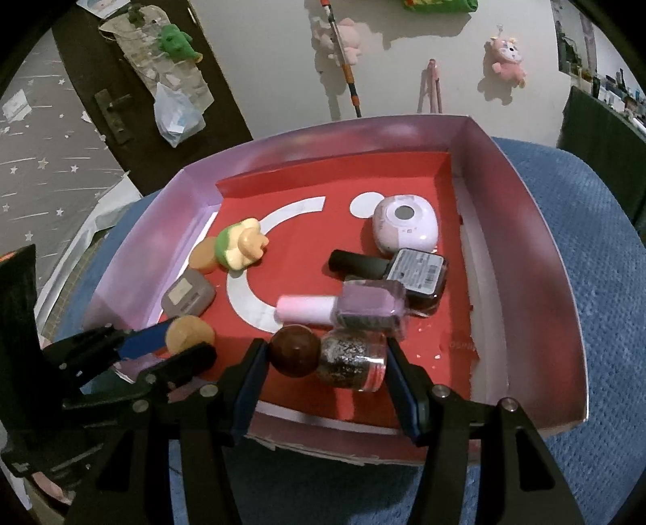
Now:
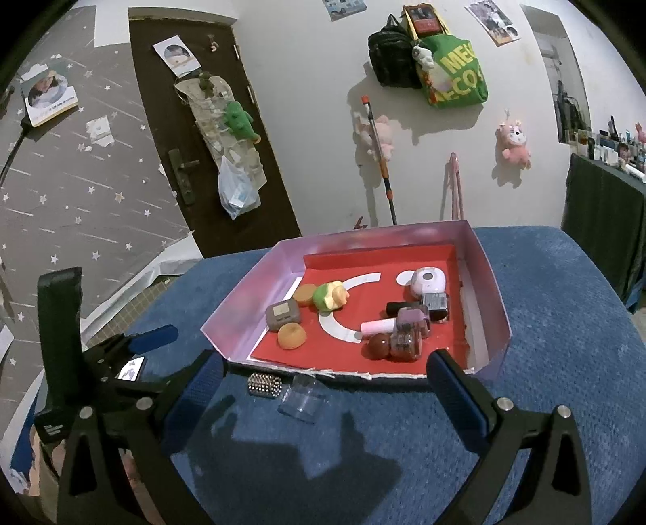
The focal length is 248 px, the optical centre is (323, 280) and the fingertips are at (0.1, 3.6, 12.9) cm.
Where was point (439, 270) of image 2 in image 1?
[425, 202]
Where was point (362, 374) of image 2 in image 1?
[260, 438]
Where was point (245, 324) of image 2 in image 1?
[146, 298]
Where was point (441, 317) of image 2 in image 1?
[428, 305]
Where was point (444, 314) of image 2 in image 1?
[432, 301]
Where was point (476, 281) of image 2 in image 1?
[486, 214]
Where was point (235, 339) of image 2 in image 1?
[137, 321]
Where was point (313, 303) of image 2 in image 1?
[218, 261]
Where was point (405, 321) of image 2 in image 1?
[354, 310]
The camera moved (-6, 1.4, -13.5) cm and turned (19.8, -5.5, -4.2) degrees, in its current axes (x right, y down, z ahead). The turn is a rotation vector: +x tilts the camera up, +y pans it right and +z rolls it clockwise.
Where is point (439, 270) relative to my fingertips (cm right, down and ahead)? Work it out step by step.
In image 1: (425, 202)
Lens distortion: too large to triangulate
Depth by eye: about 30.3 cm
Right of the camera: about 15.4 cm
Down from the camera: about -1.3 cm
From the fingertips = (right, down, depth) - fingertips = (15.4, -1.3, 30.3) - (0.1, 3.6, 12.9) = (15.3, -4.9, 17.4) cm
Between the fingers? no
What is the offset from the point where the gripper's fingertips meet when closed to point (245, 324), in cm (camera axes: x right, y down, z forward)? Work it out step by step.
In image 1: (146, 298)
Lens distortion: too large to triangulate
Depth by eye: about 33.7 cm
Right of the camera: about -11.2 cm
Down from the camera: about 6.3 cm
From the fingertips = (right, down, depth) - fingertips = (-11.2, 6.3, 33.7) - (0.1, 3.6, 12.9) = (-11.3, 2.7, 20.8) cm
Between the fingers? no
